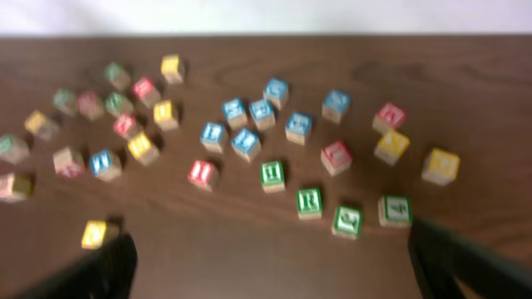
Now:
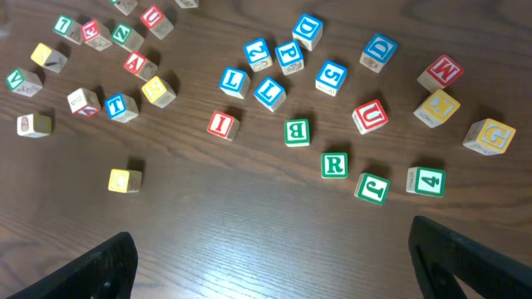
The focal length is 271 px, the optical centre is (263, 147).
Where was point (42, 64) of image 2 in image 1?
[34, 132]
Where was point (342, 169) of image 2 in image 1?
[316, 205]
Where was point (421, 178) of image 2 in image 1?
[390, 207]
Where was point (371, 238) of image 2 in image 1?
[354, 275]
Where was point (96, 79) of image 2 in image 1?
[84, 143]
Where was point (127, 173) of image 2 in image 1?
[104, 226]
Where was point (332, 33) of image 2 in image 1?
[297, 95]
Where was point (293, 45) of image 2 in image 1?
[264, 102]
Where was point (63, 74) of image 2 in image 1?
[52, 141]
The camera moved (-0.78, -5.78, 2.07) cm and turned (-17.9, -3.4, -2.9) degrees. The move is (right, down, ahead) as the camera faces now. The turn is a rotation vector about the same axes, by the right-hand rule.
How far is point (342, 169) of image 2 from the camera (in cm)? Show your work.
Match in image 1: (316, 205)
Lens distortion: small
Corrected for the turn = (316, 205) rotated by (17.9, 3.4, 2.9) degrees = (331, 123)
Disparity in y = 123 - 169 = -46 px
Pixels from centre = 123 - 147 = -24 px
Depth = (focal length * move down - pixels from centre * move ahead) / disparity = (271 * (-5.78) - (-24) * 2.07) / (-46) = (-1566.38 - (-49.68)) / (-46) = -1516.7 / (-46) = 33.0 cm
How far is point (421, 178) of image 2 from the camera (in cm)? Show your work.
Match in image 1: (390, 207)
Lens distortion: small
Corrected for the turn = (390, 207) rotated by (17.9, 3.4, 2.9) degrees = (406, 129)
Disparity in y = 129 - 178 = -49 px
Pixels from centre = 129 - 147 = -18 px
Depth = (focal length * move down - pixels from centre * move ahead) / disparity = (271 * (-5.78) - (-18) * 2.07) / (-49) = (-1566.38 - (-37.26)) / (-49) = -1529.12 / (-49) = 31.2 cm
